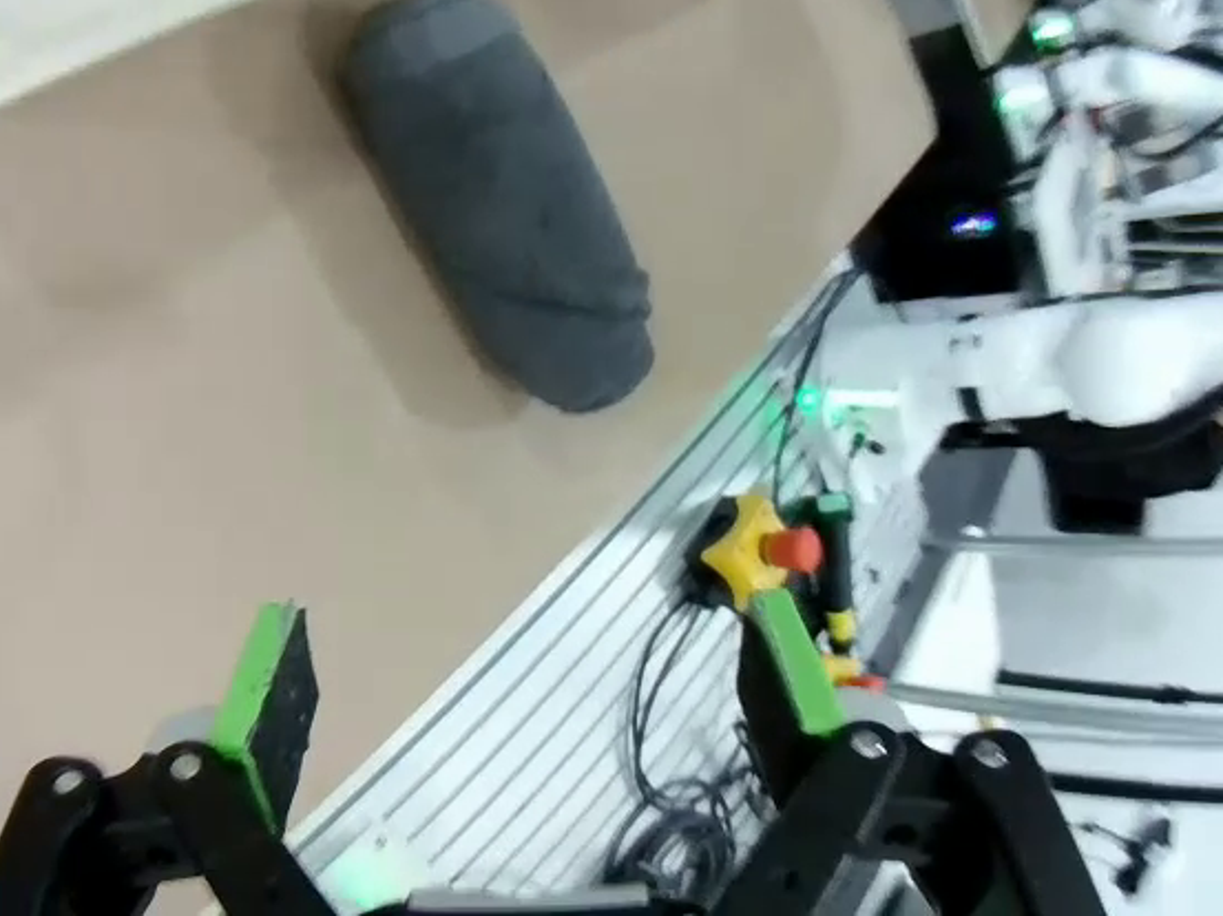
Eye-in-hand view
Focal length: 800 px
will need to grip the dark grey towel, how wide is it Around 8.4 centimetres, I'd say.
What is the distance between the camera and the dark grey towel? The depth is 31.7 centimetres.
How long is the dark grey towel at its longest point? Looks like 20.1 centimetres.
